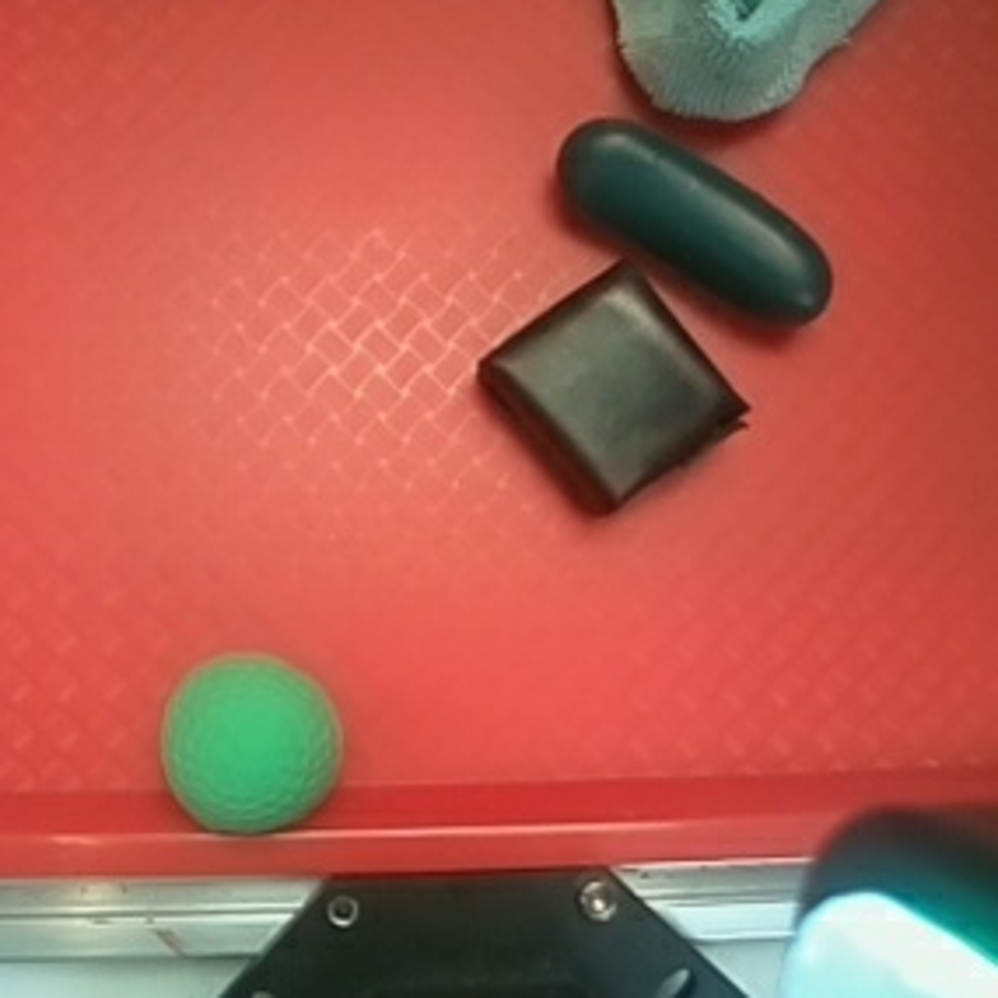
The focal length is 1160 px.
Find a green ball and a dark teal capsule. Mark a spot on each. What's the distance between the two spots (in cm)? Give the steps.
Green ball: pixel (257, 744), depth ≈ 24.8 cm
Dark teal capsule: pixel (695, 215), depth ≈ 27.1 cm
Gap in the image plane ≈ 15.8 cm
Depth gap = 27.1 − 24.8 = 2.3 cm
Distance = √(gap in the image plane² + depth gap²) = √(15.8² + 2.3²) = 16.0 cm
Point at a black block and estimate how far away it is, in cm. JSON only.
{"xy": [614, 386], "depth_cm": 26.8}
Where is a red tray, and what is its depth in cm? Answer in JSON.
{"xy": [19, 243], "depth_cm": 28.9}
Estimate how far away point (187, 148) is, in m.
0.292
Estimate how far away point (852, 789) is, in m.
0.278
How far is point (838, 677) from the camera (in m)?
0.286
